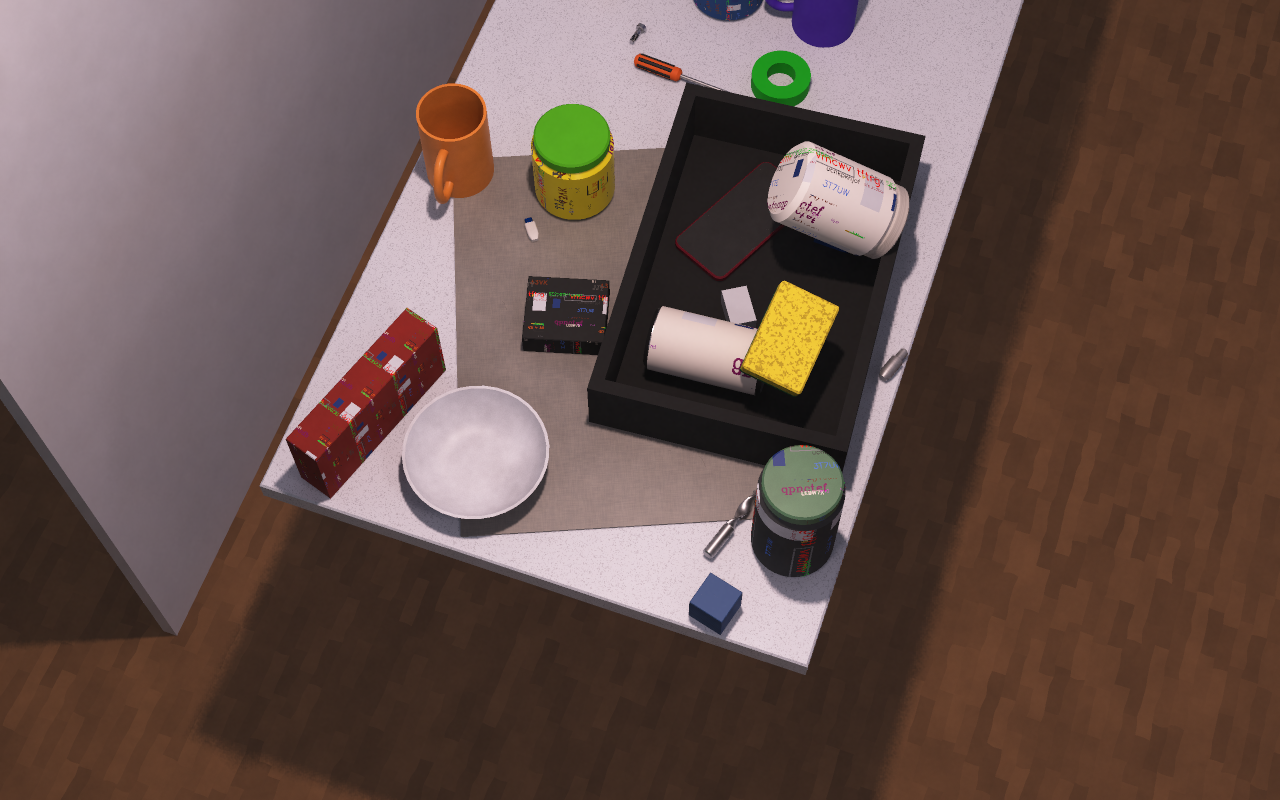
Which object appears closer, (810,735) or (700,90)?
(700,90)

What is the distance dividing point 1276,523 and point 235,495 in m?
1.433

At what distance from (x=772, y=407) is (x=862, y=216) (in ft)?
0.699

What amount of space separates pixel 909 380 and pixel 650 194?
2.777 ft

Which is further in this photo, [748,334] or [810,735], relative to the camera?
[810,735]

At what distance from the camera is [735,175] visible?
199.0cm

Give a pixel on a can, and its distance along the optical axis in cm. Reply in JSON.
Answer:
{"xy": [700, 349], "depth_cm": 182.4}

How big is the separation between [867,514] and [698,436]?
77.0 centimetres

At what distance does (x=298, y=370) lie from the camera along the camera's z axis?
2.608 meters

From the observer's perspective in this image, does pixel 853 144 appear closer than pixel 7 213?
No

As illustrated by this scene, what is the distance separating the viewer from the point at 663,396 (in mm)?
1789

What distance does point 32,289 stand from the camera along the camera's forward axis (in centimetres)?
179.8

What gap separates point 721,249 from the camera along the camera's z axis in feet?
6.360

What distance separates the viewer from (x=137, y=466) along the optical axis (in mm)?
2169

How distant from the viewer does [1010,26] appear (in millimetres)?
2086

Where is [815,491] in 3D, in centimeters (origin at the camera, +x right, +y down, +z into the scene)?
(16.0, 8.3, 167.0)

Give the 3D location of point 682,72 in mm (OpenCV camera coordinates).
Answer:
(47, -366, 2047)

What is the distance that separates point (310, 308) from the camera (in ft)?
8.460

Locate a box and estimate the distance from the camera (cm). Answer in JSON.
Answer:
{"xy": [565, 315], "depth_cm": 188.3}
